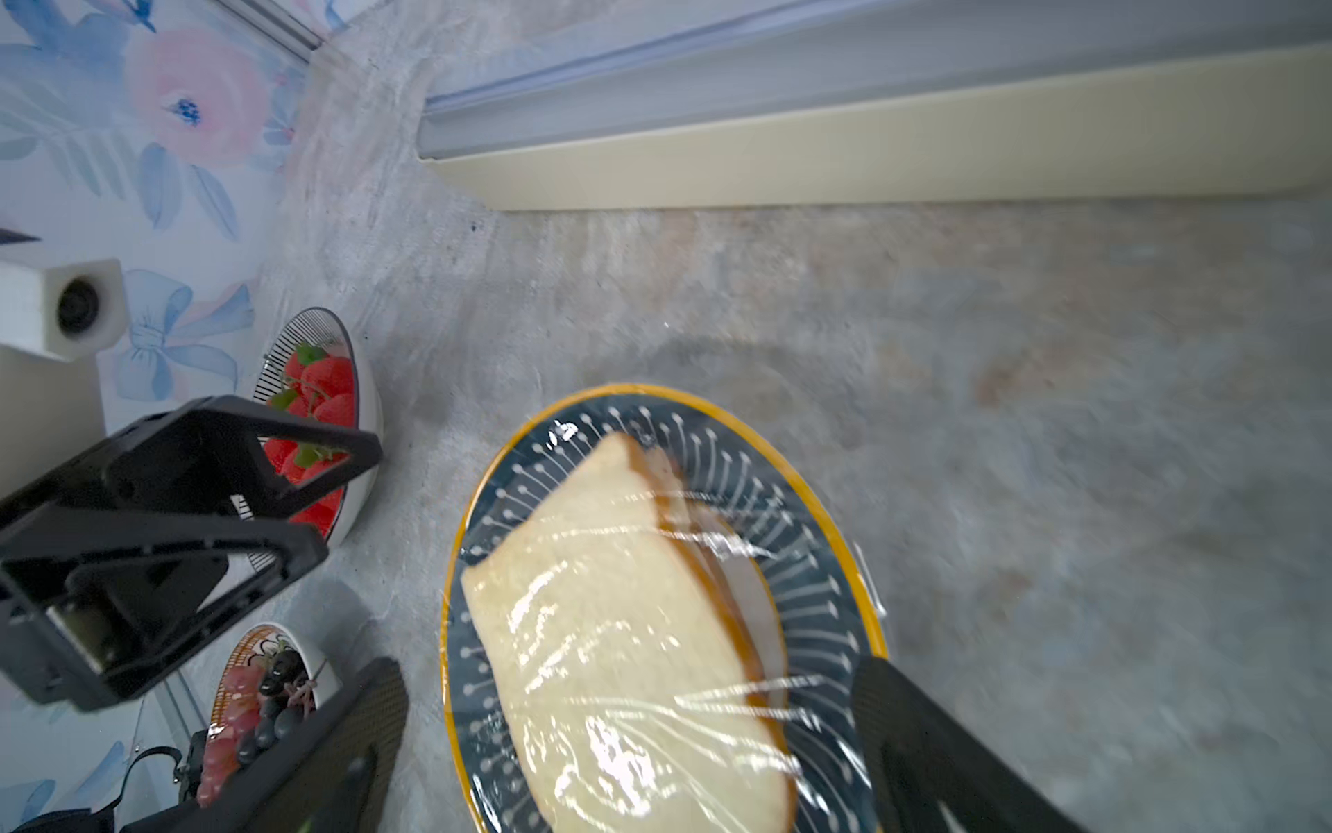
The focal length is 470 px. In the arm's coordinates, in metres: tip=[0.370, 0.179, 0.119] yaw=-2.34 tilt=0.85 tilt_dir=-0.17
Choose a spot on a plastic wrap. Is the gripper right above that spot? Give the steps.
Plastic wrap: at (620, 672)
Spot straight below the gripper: (758, 620)
Gap right in the picture ≈ -0.050 m
Gap up in the picture ≈ -0.020 m
Picture right, in the arm's axes = (cos(yaw), sin(yaw)) = (cos(-2.34), sin(-2.34)) = (-0.696, -0.718)
Picture up, in the arm's axes = (-sin(yaw), cos(yaw)) = (0.718, -0.696)
Move = gap right × picture right + gap up × picture up = -0.050 × (-0.696, -0.718) + (-0.020) × (0.718, -0.696) = (0.020, 0.050) m
New position = tip + move = (0.370, 0.179) + (0.020, 0.050) = (0.390, 0.229) m
Length of the move = √(0.020² + 0.050²) = 0.054 m
Lined up (within 0.02 m)? 0.054 ≥ 0.02, so no
